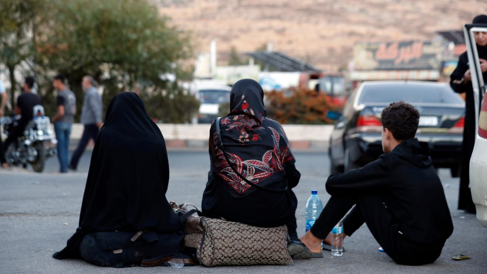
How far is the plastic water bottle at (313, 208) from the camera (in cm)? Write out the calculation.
Endpoints: (312, 190), (309, 229)
True span: about 32.1 cm
Apparent span = sqrt((312 - 309)^2 + (229 - 190)^2) = 39 px
Focal length: about 590 px
Distance = focal length * true span / apparent span = 590 * 32.1 / 39 = 485.6 cm
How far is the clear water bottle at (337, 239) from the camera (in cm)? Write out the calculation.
Endpoints: (339, 222), (338, 256)
True span: about 26.2 cm
Apparent span = sqrt((339 - 338)^2 + (256 - 222)^2) = 34 px
Distance = focal length * true span / apparent span = 590 * 26.2 / 34 = 454.6 cm
